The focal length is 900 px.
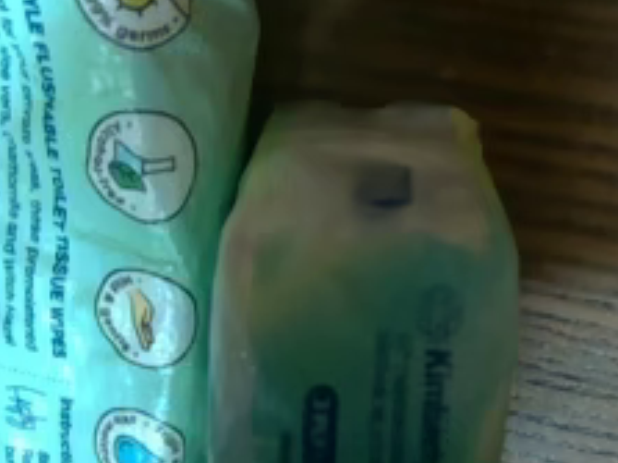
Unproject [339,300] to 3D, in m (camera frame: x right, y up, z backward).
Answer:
(0.003, -0.006, -0.074)

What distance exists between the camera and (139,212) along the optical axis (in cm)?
9.8

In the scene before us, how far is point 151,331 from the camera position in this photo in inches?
4.12

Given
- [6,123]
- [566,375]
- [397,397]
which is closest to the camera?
[397,397]

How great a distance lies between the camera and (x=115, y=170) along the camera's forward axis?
95mm

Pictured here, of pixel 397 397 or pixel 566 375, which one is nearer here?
pixel 397 397

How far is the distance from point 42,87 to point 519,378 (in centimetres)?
7.4

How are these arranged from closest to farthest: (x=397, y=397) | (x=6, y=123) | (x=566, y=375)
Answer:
(x=397, y=397), (x=6, y=123), (x=566, y=375)

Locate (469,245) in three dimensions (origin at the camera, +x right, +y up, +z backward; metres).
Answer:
(0.014, -0.001, -0.075)

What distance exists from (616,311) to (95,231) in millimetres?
68

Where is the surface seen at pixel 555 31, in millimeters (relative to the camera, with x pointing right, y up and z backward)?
(31, 25, -108)

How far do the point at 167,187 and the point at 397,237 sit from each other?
1.24 inches

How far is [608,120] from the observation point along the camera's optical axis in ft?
0.362

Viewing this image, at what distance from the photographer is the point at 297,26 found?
4.59 inches

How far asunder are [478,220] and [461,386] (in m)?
0.014

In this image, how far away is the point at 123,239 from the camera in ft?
0.329

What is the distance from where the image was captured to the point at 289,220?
0.254ft

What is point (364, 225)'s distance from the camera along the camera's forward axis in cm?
7.5

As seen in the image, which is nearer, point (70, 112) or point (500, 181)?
point (70, 112)

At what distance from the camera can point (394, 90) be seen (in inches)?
4.57

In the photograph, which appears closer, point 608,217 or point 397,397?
point 397,397
